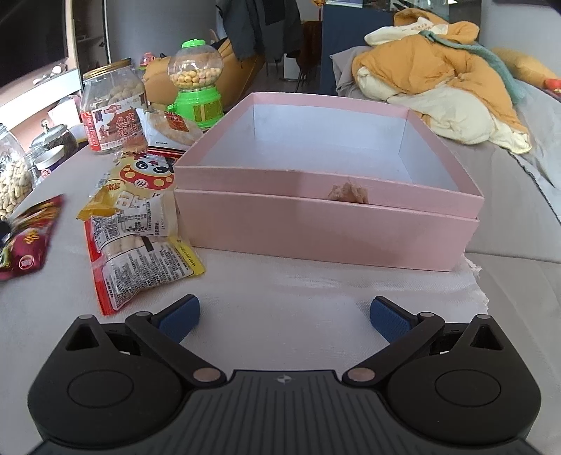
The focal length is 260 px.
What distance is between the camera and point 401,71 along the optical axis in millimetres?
692

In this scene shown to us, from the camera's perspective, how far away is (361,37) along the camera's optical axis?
3.537ft

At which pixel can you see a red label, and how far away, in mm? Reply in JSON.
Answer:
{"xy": [114, 109], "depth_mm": 293}

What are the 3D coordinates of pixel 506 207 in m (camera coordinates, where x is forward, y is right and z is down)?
(0.377, 0.441, -0.059)

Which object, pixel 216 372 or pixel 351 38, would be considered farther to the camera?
pixel 351 38

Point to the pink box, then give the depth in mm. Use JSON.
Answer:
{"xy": [326, 228], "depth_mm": 157}

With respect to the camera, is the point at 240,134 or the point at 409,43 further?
the point at 409,43

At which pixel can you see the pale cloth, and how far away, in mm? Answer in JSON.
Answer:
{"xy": [298, 298], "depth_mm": 157}

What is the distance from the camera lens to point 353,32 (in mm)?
1066

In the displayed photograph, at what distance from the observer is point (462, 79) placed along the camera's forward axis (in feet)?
1.883

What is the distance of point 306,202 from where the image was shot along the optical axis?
0.147 m

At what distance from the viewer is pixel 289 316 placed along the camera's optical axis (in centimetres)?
14.8

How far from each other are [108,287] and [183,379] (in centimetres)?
12.7

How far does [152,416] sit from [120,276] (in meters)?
0.130

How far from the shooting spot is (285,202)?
0.149 metres

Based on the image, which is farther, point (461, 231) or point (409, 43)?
point (409, 43)

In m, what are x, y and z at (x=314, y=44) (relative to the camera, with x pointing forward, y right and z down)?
(1.866, 0.274, -1.725)

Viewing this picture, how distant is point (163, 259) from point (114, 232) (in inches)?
1.54

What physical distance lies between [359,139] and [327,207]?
0.198 m

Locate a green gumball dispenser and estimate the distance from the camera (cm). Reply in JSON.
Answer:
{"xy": [196, 84], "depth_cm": 32.2}

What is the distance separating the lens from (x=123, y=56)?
6.519 ft
